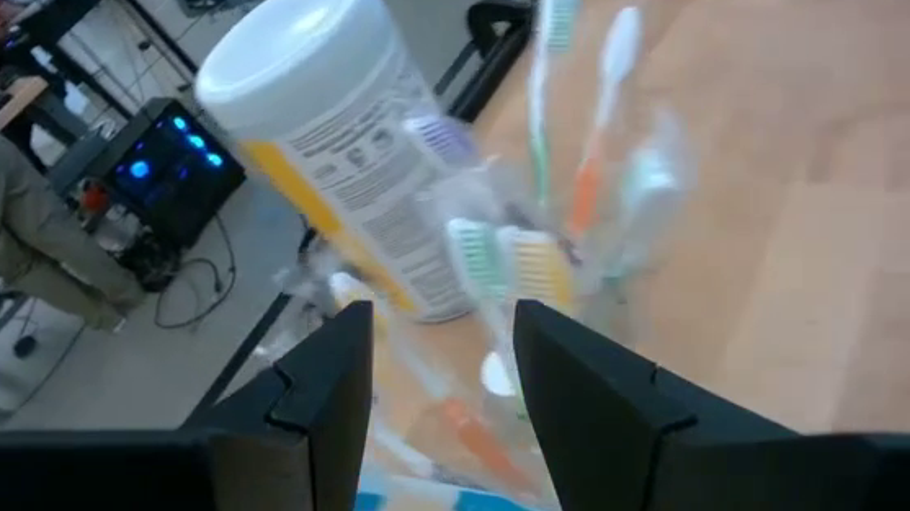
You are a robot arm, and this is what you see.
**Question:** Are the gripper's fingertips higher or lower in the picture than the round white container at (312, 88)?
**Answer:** In the picture, the gripper's fingertips appear lower than the round white container at (312, 88).

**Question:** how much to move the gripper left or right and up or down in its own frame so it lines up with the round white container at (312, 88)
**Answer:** Shift 4.6cm left and 3.2cm up.

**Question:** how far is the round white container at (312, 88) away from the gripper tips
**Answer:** I estimate 15.7cm.

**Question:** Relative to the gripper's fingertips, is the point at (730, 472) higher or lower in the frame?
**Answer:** The point at (730, 472) is lower in the frame.

